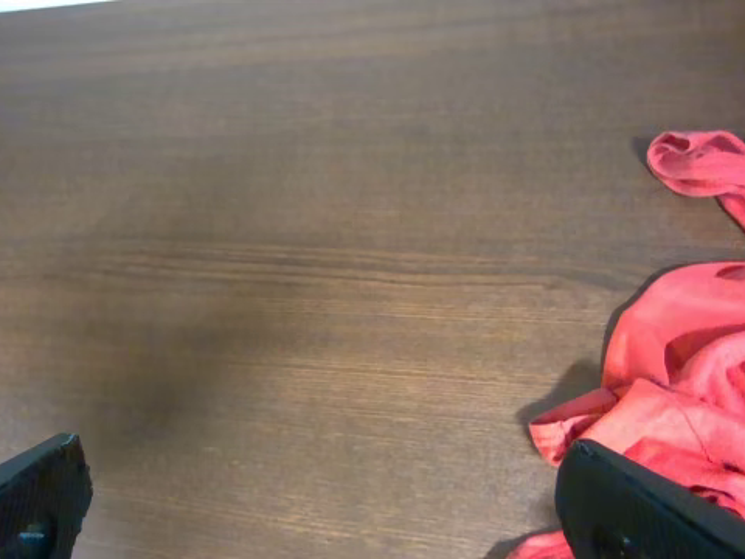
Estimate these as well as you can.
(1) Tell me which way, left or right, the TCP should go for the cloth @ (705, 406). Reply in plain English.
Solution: The cloth @ (705, 406) is positioned to the gripper's right.
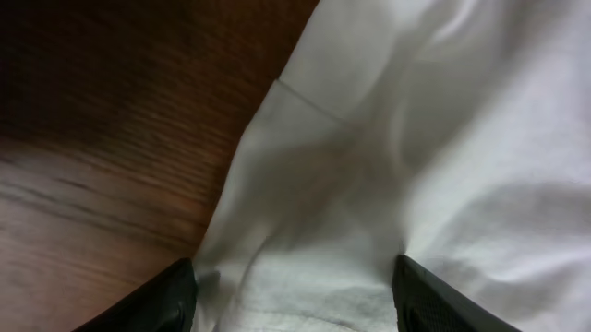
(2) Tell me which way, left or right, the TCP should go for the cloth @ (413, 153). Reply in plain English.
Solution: The cloth @ (413, 153) is positioned to the gripper's right.
